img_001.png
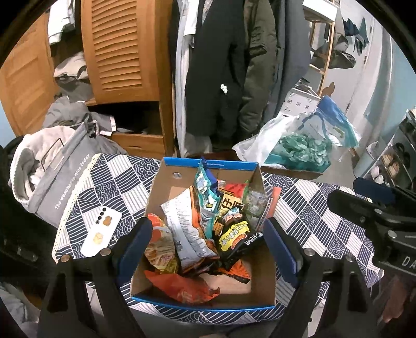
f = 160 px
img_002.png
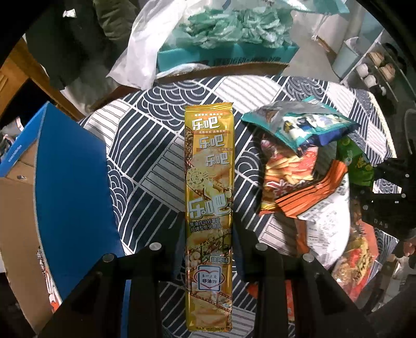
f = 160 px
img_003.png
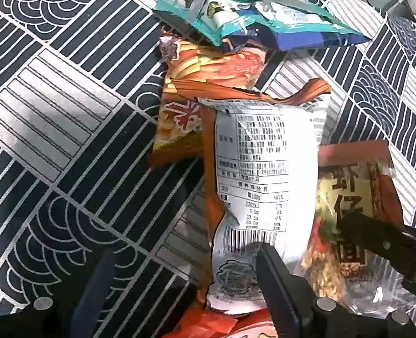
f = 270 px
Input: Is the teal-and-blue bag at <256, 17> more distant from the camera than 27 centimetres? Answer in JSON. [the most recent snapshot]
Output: {"estimate": false}
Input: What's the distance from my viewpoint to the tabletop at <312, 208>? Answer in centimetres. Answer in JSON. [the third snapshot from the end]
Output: {"estimate_cm": 41.0}
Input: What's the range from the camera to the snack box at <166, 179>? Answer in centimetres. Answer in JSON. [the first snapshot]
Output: {"estimate_cm": 38.6}
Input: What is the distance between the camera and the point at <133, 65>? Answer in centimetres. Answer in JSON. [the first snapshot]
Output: {"estimate_cm": 48.4}
